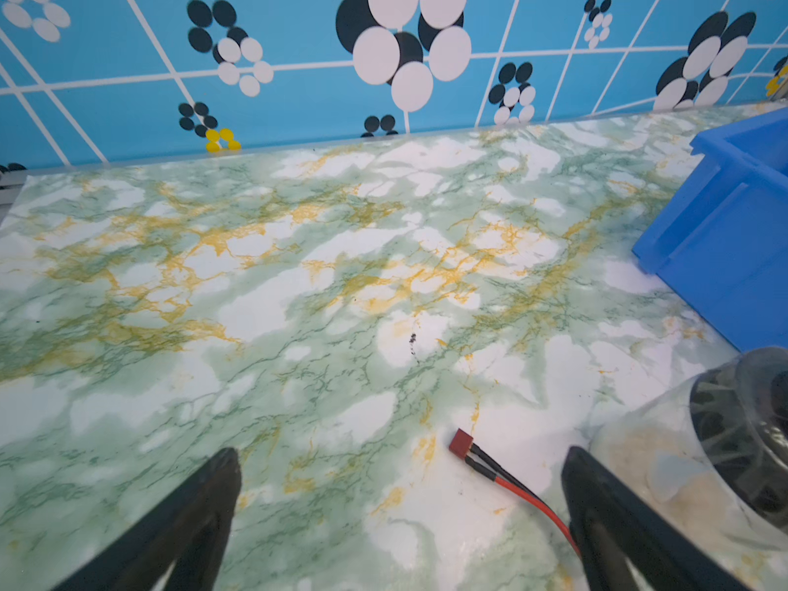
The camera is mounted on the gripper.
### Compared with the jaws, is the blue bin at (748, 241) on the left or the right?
Right.

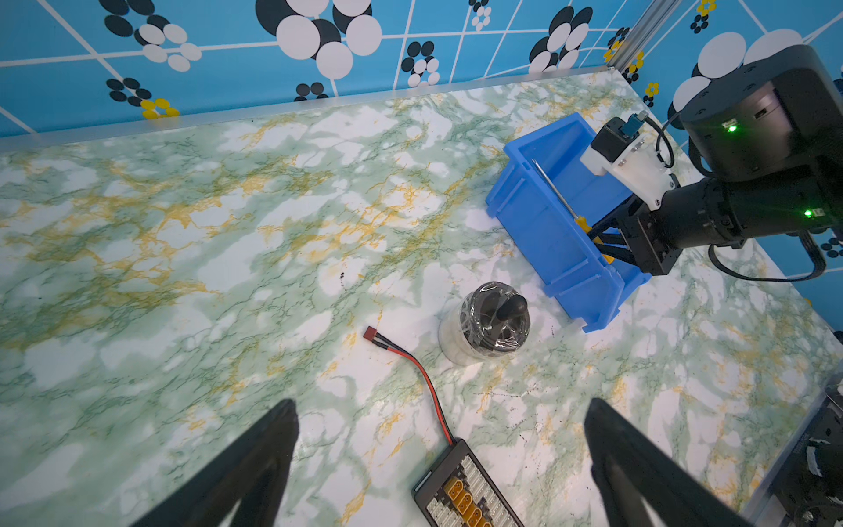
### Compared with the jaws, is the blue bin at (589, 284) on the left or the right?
Right.

